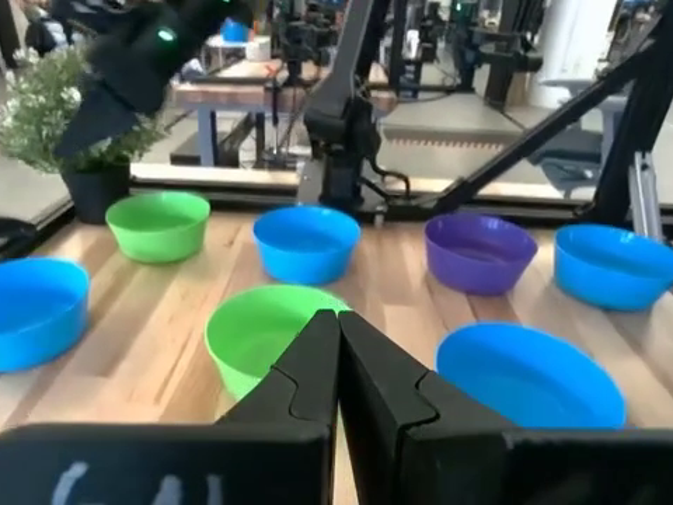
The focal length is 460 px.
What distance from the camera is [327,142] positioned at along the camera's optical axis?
606 mm

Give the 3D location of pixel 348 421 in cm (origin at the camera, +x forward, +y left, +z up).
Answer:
(8.9, -0.2, -3.3)

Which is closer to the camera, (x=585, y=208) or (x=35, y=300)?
(x=35, y=300)

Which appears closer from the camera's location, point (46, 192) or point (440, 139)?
point (46, 192)

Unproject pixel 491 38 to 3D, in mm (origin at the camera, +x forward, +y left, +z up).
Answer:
(1599, -528, 733)

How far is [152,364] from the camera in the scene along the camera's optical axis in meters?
0.37

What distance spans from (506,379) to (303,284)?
0.22 m

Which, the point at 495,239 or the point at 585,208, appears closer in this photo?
the point at 495,239

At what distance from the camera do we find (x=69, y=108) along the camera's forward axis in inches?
18.95

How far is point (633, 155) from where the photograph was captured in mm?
596

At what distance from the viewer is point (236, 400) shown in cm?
34.1

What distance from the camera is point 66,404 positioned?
32.4 centimetres

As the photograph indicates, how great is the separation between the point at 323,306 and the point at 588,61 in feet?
14.09

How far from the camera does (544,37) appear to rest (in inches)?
152.57

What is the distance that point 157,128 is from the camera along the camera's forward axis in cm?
55.4

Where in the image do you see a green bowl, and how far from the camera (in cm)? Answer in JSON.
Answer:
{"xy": [269, 334], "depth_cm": 40.5}

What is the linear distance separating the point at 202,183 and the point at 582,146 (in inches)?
86.79

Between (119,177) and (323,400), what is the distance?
594 millimetres
